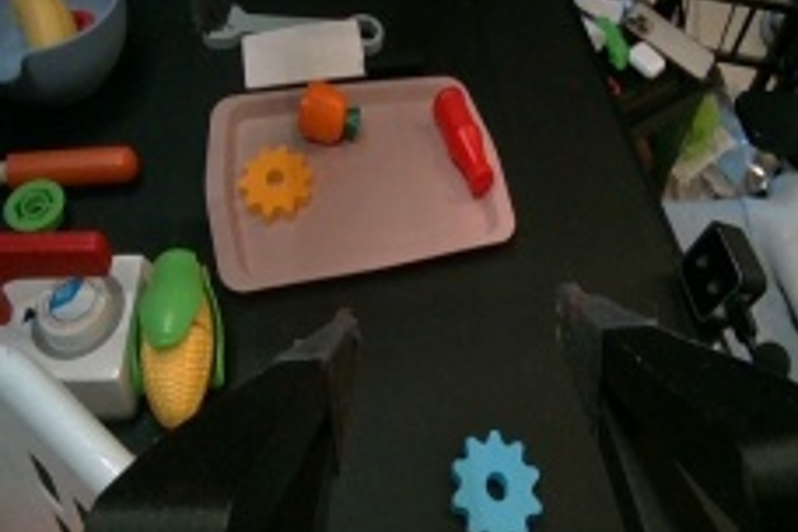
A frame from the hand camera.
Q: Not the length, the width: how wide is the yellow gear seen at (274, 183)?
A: 54 mm.
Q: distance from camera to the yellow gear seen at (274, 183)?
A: 427 mm.
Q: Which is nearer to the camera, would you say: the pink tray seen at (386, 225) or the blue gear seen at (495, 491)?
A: The blue gear.
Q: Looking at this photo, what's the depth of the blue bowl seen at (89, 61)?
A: 418 mm.
